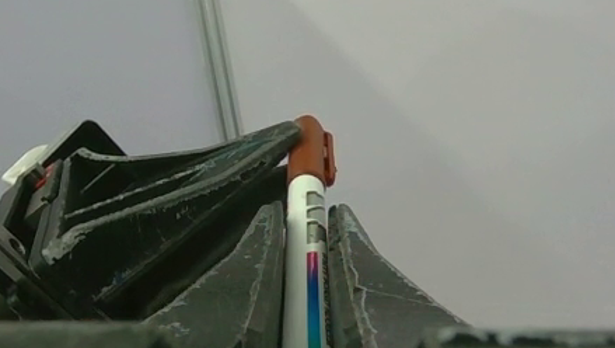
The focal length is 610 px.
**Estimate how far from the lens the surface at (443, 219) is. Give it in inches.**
32.1

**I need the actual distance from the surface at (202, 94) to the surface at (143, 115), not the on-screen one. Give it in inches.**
4.9

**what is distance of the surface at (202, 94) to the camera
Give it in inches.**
38.5

